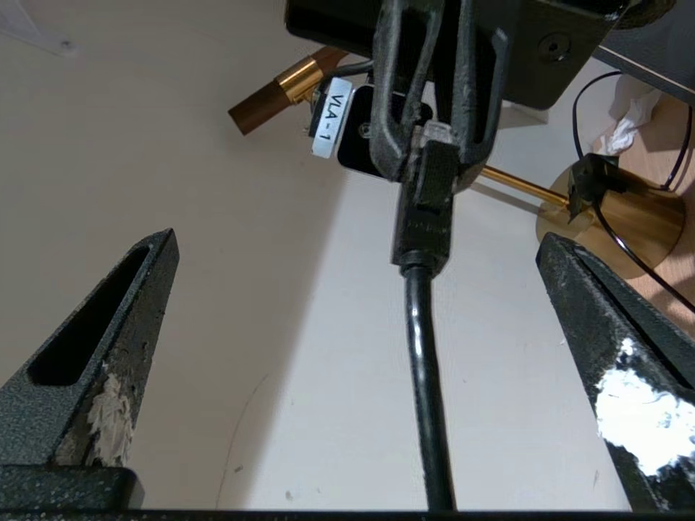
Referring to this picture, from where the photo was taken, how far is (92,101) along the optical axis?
46.8 centimetres

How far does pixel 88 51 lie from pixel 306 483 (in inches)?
19.39

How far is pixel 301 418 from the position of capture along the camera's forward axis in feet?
1.335

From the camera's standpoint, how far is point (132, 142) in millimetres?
464

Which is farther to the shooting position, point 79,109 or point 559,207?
point 559,207

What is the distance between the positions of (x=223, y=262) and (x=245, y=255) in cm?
2.3

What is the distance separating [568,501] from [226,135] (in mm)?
510

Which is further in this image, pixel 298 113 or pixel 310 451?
pixel 298 113

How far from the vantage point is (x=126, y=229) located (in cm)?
42.1

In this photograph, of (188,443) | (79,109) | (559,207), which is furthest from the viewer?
(559,207)

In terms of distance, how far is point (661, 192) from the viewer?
564 mm

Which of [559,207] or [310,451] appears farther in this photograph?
[559,207]

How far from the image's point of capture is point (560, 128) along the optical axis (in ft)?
2.436

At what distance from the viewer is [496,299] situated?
555 mm

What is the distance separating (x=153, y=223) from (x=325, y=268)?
174 mm

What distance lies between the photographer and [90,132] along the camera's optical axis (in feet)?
1.481

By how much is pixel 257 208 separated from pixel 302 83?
5.30 inches

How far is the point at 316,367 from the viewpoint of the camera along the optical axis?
0.433 m

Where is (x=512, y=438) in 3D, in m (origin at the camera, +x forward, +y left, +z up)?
(0.475, -0.163, -0.178)

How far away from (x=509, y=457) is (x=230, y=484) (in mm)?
270

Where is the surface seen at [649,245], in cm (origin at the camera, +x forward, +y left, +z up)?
(56.0, -34.6, 1.7)

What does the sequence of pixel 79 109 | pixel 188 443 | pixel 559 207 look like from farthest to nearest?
pixel 559 207
pixel 79 109
pixel 188 443

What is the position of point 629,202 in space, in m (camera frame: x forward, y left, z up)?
(0.546, -0.314, 0.064)
